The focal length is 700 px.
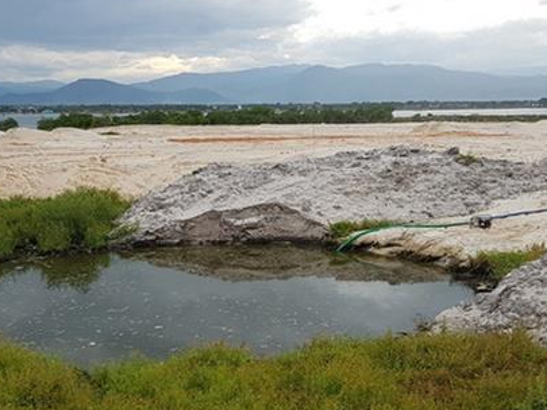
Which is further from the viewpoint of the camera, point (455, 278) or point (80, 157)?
point (80, 157)

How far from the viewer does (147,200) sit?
17.5m

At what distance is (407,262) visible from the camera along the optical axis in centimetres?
1440

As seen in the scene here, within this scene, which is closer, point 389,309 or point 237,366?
point 237,366

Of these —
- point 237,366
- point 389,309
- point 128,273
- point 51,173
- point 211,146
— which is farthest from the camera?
point 211,146

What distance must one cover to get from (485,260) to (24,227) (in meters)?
9.62

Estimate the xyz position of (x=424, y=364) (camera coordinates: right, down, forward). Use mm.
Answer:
(1621, 1719, 7601)

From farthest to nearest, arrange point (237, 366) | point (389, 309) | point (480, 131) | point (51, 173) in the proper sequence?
point (480, 131), point (51, 173), point (389, 309), point (237, 366)

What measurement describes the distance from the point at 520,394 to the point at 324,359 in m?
2.07

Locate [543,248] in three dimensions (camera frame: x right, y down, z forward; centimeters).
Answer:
(502, 81, 1322)

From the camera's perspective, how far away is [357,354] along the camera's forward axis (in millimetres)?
7879

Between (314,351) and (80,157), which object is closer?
(314,351)

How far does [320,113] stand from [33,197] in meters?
43.8

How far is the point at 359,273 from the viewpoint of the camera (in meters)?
13.7

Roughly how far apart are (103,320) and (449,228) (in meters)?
8.13

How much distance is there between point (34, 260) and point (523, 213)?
34.9 feet

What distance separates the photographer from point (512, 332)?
27.4 ft

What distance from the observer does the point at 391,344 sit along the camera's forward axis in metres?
8.13

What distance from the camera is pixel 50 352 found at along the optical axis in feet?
29.7

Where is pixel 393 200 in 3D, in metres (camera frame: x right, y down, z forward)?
(3.04, -0.12, 17.85)

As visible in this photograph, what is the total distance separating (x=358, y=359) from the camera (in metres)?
7.63

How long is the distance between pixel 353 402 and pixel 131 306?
5.49 meters

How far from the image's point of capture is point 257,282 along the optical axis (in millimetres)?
12937
